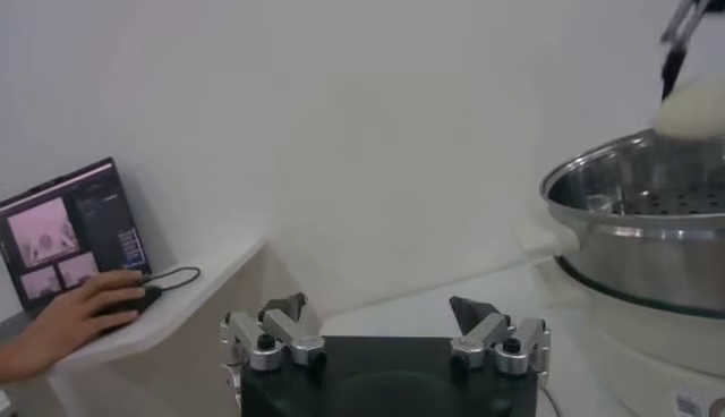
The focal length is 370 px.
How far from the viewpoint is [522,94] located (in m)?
0.64

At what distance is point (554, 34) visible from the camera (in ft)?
2.00

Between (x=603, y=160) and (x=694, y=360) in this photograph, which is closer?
(x=694, y=360)

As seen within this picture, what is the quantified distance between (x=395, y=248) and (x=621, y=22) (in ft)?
1.74

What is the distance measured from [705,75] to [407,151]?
47.7cm

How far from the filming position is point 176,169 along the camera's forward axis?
79.2 cm

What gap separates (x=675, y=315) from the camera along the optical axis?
0.27m

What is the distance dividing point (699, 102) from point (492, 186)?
13.68 inches

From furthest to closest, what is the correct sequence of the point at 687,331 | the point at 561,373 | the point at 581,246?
the point at 561,373 → the point at 581,246 → the point at 687,331

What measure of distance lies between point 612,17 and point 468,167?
1.043 ft

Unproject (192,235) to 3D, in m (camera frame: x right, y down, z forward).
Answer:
(-0.375, 0.045, 0.818)

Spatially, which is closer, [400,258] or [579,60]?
[579,60]

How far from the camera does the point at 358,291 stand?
77.4cm

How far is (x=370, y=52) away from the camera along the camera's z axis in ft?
2.20

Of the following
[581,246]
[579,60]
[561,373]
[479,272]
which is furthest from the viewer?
[479,272]

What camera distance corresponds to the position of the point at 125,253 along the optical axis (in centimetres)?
81.5

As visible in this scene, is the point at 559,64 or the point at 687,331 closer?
the point at 687,331

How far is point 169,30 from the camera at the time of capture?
0.73m

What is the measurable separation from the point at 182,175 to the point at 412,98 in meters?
0.50

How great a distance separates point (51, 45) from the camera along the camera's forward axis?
2.564ft

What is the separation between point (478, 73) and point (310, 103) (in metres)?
0.31

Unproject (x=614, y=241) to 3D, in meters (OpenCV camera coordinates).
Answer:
(0.195, 0.021, 0.287)

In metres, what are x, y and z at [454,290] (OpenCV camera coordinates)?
(0.174, 0.143, 0.704)
